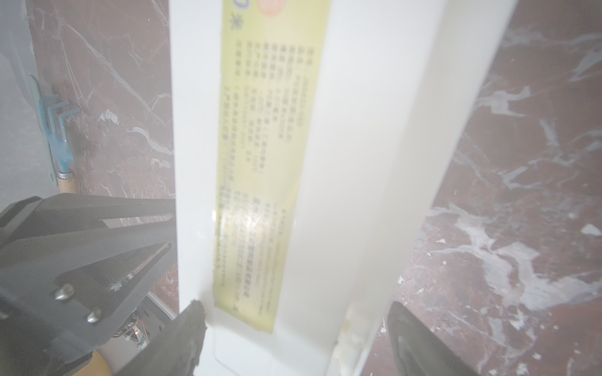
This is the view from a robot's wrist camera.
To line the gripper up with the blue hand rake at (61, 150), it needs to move 36.3 centimeters left.
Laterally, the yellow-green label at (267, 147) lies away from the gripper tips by 0.9 centimeters left.
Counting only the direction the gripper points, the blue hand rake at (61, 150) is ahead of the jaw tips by 25.2 centimeters.
